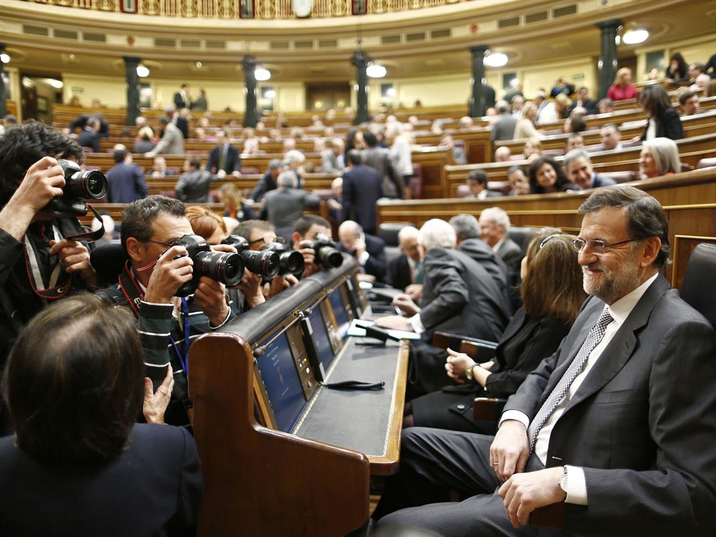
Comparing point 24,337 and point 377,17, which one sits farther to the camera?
point 377,17

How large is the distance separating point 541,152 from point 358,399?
495cm

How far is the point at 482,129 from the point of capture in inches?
325

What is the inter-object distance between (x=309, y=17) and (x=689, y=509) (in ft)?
43.2

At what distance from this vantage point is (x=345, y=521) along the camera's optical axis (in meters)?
1.18

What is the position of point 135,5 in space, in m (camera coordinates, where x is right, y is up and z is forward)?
(-4.99, 5.89, 12.17)

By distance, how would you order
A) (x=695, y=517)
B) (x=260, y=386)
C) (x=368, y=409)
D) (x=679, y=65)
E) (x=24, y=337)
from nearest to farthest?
(x=24, y=337) → (x=695, y=517) → (x=260, y=386) → (x=368, y=409) → (x=679, y=65)

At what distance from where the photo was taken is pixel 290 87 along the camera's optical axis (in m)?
15.4

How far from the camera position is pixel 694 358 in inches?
42.2

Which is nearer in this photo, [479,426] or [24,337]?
[24,337]

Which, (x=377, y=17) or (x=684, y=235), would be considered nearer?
(x=684, y=235)

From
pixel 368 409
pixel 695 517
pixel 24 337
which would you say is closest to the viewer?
pixel 24 337

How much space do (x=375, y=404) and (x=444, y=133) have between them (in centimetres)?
689

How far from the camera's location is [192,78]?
15.1m

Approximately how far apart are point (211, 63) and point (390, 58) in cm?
440

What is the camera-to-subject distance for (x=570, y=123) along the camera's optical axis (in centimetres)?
640

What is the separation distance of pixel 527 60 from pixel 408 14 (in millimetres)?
3283

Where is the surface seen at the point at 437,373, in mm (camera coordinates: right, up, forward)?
(374, -496, 2548)

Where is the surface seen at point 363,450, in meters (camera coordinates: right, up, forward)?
(0.01, -0.45, 1.35)

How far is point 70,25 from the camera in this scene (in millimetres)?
11723

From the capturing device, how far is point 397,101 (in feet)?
49.6

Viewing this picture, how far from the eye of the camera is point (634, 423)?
45.3 inches

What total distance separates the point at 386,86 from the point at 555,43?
4897 mm
